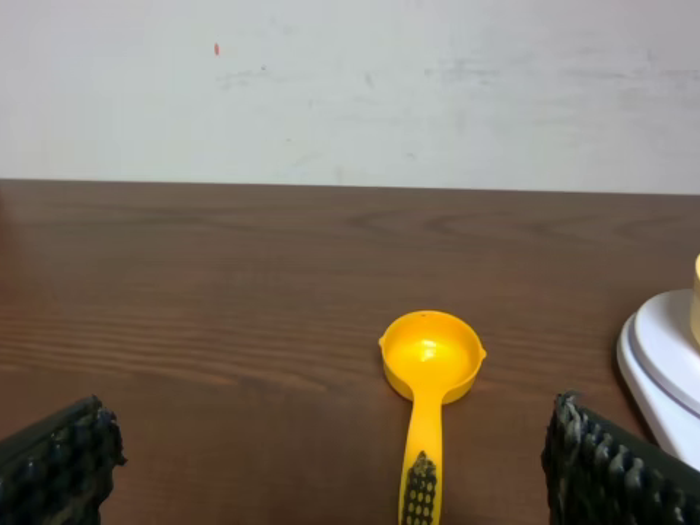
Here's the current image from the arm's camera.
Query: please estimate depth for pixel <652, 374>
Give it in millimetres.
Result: 294
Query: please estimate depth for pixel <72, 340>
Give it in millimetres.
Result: 356
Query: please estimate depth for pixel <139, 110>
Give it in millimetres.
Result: 582
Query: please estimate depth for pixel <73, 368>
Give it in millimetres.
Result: 332
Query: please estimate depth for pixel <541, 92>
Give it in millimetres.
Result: 544
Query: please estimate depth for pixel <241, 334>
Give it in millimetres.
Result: 364
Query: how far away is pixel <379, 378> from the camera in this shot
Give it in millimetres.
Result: 327
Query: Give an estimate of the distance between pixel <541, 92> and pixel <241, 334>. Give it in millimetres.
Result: 431
